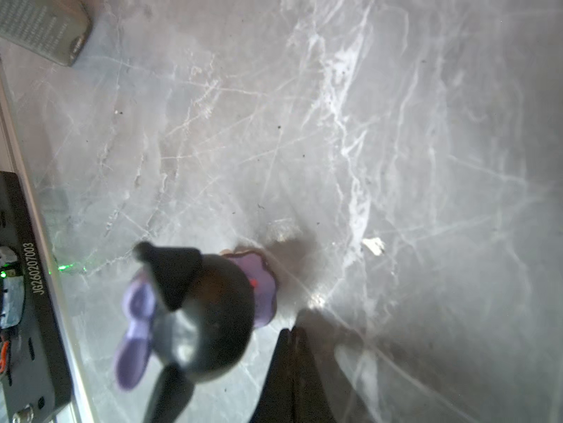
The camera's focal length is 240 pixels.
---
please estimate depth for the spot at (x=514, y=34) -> 2.8 inches.
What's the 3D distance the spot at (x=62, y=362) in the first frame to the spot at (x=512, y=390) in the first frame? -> 9.9 inches.
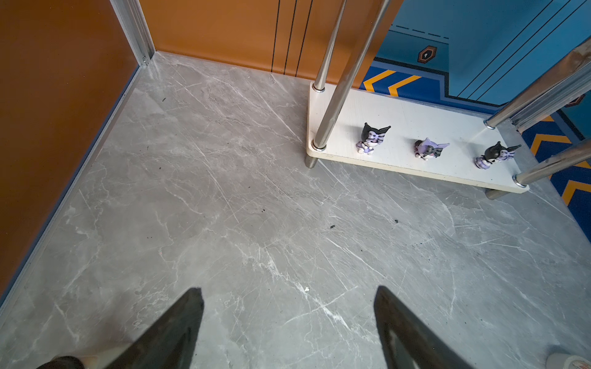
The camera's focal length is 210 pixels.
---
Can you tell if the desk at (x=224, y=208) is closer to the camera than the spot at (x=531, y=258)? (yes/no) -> Yes.
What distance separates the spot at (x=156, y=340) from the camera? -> 2.6 inches.
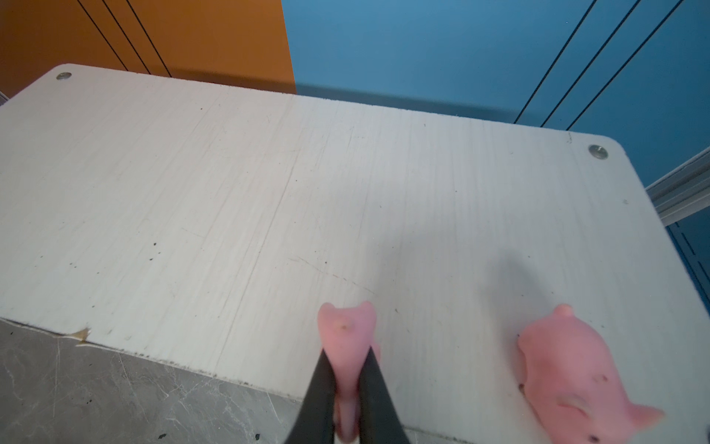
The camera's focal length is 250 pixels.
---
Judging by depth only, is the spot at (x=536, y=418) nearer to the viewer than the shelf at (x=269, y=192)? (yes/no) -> Yes.
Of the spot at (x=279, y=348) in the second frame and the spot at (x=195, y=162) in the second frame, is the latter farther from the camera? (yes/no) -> Yes.
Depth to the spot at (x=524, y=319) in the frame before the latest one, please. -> 15.1 inches.
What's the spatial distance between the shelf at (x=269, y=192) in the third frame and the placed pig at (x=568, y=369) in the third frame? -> 6.6 inches.
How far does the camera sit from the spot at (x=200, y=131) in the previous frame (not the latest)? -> 17.7 inches.
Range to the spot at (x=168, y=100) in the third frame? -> 8.5 inches.
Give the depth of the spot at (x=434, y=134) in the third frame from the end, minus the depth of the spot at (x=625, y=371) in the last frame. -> -1.3 inches.
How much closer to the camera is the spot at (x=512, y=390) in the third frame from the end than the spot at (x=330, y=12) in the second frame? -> 16.6 inches.
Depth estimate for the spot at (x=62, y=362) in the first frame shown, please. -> 6.9 inches.
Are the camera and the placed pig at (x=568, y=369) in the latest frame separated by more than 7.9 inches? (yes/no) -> No.
